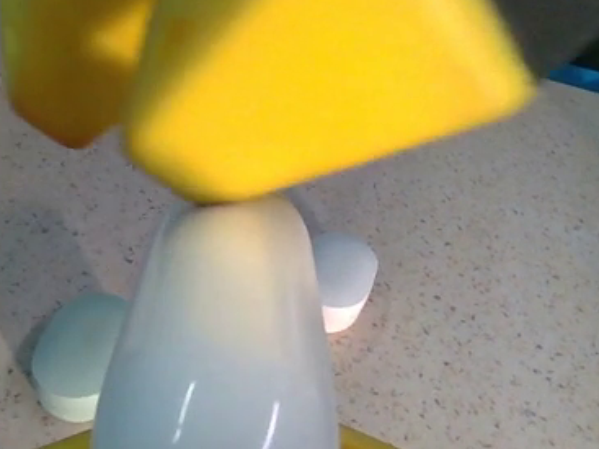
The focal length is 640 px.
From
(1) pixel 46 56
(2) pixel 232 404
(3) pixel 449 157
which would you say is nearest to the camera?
(2) pixel 232 404

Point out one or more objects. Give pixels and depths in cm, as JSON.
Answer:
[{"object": "white case", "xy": [345, 280], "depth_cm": 33.2}, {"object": "pale green case", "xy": [77, 355], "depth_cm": 26.0}]

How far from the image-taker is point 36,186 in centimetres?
37.1

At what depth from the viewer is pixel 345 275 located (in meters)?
0.334

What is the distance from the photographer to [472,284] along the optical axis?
15.24 inches

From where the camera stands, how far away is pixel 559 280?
0.408 m

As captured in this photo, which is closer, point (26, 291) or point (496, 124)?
point (26, 291)

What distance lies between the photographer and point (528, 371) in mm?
345

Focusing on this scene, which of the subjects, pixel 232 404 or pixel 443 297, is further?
pixel 443 297

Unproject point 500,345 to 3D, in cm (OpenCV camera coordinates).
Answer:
(10.5, 6.4, 35.5)

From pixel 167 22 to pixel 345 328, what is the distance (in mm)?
288

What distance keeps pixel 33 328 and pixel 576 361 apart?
0.283 meters

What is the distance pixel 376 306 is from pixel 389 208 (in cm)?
9.1

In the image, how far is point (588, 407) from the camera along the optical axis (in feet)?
1.101

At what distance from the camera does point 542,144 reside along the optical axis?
532mm

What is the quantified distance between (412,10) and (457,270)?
1.155ft

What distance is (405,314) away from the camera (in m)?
0.358

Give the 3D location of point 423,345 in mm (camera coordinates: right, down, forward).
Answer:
(63, 63, 343)
